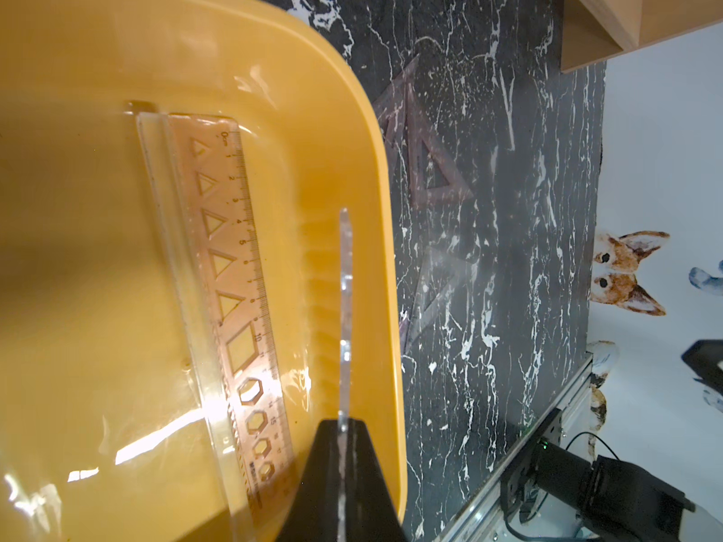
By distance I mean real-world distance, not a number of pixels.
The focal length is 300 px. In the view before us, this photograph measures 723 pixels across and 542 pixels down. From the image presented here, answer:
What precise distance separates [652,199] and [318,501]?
73.2cm

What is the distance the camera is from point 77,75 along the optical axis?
0.100 metres

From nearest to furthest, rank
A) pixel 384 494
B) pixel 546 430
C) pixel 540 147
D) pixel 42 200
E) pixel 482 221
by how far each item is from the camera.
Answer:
pixel 384 494, pixel 42 200, pixel 482 221, pixel 540 147, pixel 546 430

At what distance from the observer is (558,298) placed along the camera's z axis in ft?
1.634

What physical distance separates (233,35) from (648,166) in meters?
0.711

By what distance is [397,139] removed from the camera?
22.5cm

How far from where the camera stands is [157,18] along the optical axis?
84mm

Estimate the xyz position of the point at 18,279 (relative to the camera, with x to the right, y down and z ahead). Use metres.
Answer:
(-0.123, 0.003, 0.101)

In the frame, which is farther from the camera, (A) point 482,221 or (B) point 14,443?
(A) point 482,221

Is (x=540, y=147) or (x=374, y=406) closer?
(x=374, y=406)

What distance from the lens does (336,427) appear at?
0.285 ft

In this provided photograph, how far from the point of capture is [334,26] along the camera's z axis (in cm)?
17.9

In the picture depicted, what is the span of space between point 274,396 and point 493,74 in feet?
1.090

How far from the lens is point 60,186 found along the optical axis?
105 mm

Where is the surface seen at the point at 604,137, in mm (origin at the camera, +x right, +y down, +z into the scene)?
(443, -229, 578)

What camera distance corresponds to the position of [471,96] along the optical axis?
28.1cm

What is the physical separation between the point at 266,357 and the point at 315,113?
12.2cm
